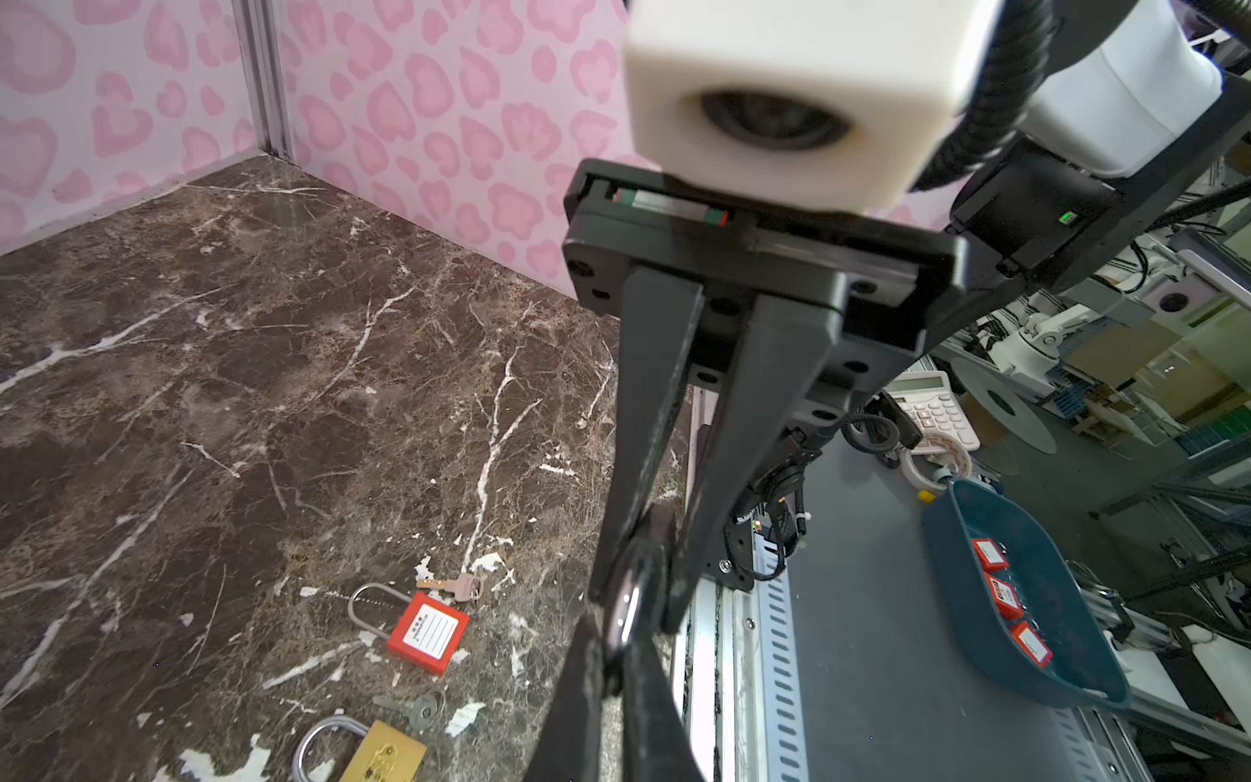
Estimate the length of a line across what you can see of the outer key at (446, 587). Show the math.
True span: about 5.0 cm
Endpoints: (417, 587), (481, 587)
Span in pixels = 481 - 417 = 64 px
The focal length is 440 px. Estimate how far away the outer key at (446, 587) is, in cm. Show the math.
Distance from the camera = focal length * true span / span in pixels = 440 * 5.0 / 64 = 34.4 cm
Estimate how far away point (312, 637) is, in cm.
31.5
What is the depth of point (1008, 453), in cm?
70.7
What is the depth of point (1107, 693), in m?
0.49
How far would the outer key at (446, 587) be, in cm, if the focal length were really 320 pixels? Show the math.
Distance from the camera = focal length * true span / span in pixels = 320 * 5.0 / 64 = 25.0 cm
